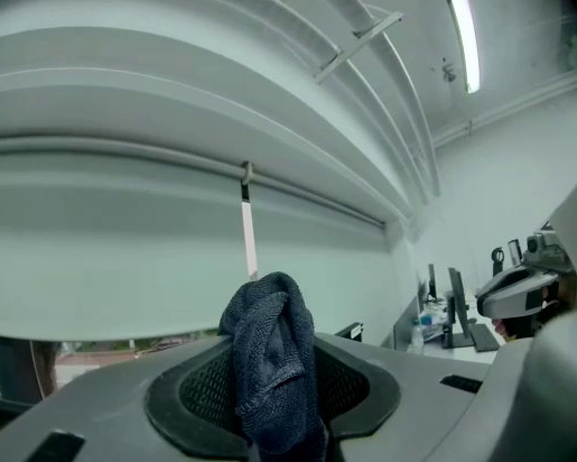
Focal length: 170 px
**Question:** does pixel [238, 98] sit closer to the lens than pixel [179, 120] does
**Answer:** no

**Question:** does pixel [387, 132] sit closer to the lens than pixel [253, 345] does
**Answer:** no

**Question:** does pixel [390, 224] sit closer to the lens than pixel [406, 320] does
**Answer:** no

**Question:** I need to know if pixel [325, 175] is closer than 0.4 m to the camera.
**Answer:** no

